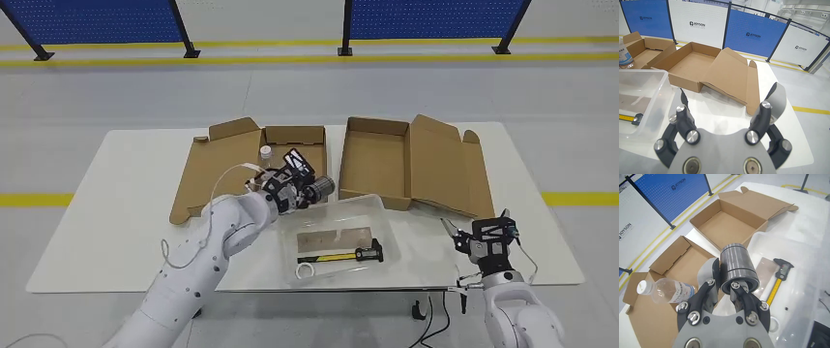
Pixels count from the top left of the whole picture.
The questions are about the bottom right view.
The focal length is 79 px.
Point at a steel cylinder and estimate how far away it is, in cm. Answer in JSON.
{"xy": [736, 261], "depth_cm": 10.6}
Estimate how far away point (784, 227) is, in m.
0.350
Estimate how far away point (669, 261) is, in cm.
37.4
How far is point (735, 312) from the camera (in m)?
0.260
